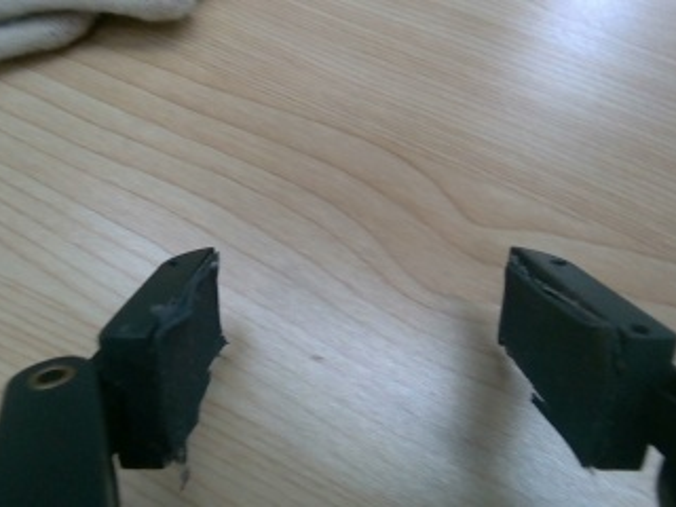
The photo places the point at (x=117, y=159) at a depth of 136 millimeters.
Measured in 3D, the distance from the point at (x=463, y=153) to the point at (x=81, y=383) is 120 millimeters.
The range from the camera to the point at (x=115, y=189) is 131 millimeters.
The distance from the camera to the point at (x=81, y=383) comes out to 60 millimeters.
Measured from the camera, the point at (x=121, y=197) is 130 millimeters away.
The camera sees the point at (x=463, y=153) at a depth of 142 millimeters.
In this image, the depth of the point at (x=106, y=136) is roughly 140 millimeters.
